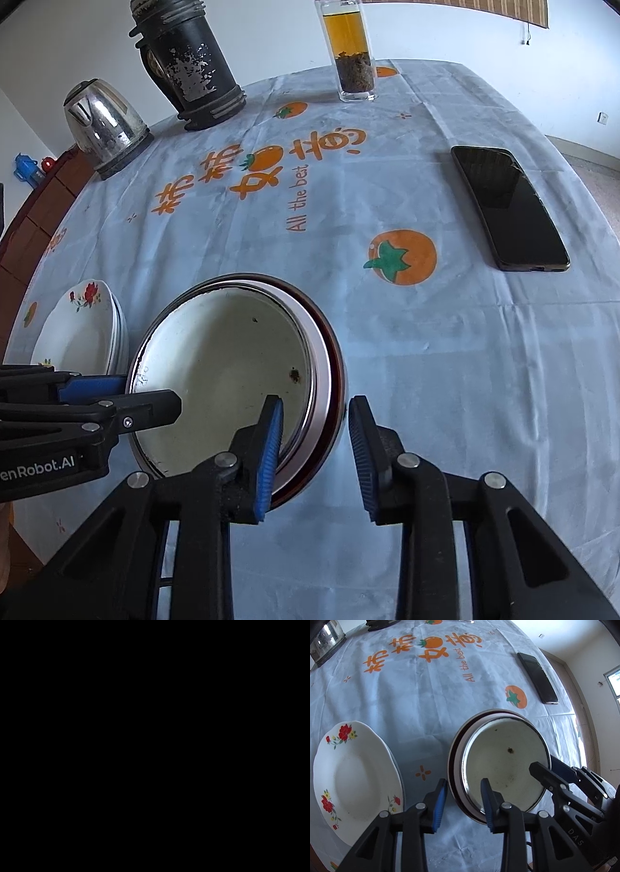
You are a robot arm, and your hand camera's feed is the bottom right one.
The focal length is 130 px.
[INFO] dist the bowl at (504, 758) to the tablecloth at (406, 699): 17.1 centimeters
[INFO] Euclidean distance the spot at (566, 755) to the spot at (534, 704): 14.5 centimeters
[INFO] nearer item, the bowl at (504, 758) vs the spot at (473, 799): the spot at (473, 799)
